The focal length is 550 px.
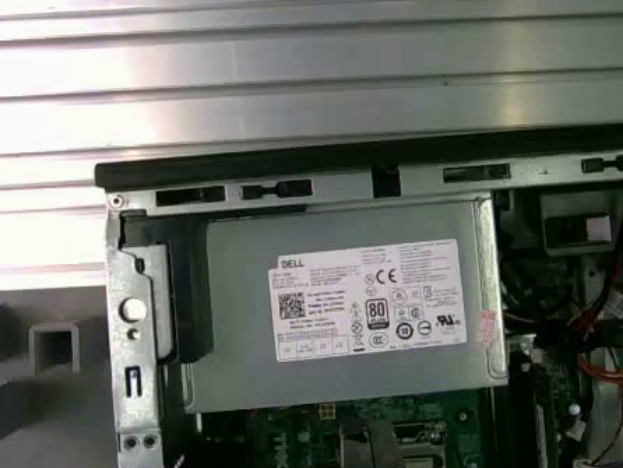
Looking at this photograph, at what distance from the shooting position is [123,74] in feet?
1.268

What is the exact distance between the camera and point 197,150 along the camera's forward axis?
0.385 m

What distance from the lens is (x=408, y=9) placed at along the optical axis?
384mm

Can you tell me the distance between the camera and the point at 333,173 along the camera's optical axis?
213 millimetres

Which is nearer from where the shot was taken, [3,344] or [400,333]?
[400,333]

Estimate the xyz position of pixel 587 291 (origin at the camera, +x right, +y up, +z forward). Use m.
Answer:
(0.185, -0.038, 0.361)

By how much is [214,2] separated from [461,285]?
0.278 meters

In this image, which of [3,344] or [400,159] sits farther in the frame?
[3,344]

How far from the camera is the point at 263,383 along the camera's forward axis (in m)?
0.223

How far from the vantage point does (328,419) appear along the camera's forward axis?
0.355 metres

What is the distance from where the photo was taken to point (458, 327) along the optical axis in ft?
0.726

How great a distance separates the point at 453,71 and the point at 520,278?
0.151 metres

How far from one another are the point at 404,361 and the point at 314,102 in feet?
0.717

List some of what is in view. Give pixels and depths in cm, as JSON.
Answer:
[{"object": "power supply", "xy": [349, 302], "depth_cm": 22.3}]

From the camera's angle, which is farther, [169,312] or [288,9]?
[288,9]

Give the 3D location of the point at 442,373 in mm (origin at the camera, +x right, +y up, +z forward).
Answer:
(53, -56, 221)

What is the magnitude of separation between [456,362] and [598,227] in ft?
0.269

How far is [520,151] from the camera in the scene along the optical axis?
212 mm
